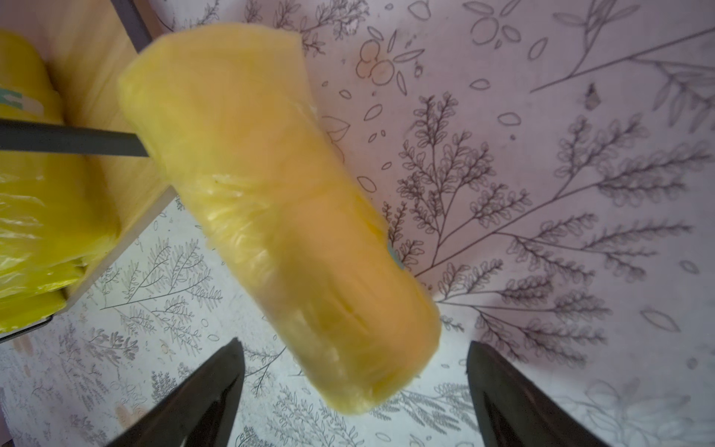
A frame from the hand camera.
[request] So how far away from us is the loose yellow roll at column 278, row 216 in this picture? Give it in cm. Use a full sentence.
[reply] The distance between the lens and the loose yellow roll at column 278, row 216 is 8.0 centimetres.
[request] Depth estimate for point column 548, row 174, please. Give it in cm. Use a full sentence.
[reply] Relative to the camera, point column 548, row 174 sits at a depth of 8.8 centimetres.
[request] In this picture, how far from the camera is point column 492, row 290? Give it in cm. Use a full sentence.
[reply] From where the picture was taken, point column 492, row 290 is about 10.2 centimetres away.
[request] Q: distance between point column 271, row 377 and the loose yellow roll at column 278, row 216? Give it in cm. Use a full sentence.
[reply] The estimated distance from the loose yellow roll at column 278, row 216 to point column 271, row 377 is 12.7 centimetres.
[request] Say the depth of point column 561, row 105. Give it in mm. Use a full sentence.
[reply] Point column 561, row 105 has a depth from the camera of 84 millimetres.
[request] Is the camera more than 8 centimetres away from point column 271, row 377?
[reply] Yes
